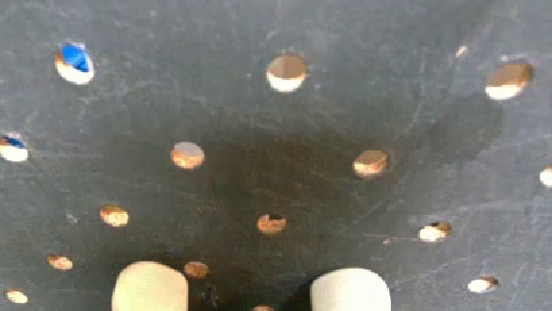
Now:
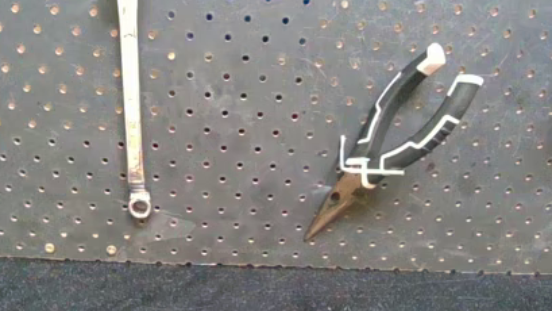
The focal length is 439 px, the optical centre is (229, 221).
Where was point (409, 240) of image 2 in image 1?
out of view
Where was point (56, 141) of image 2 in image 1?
out of view
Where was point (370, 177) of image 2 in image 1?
out of view
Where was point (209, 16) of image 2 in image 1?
out of view
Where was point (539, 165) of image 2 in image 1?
out of view
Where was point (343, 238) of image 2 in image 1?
out of view
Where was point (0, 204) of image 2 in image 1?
out of view
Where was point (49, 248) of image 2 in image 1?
out of view
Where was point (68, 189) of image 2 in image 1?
out of view
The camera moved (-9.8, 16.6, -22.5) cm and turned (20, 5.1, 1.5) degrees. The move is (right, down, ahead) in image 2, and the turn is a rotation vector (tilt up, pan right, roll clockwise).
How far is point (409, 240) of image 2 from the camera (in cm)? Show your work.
Same point in image 1: out of view, so can't triangulate
Depth ~ 37.1 cm
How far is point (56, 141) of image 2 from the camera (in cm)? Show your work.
Same point in image 1: out of view, so can't triangulate
Depth ~ 33.0 cm
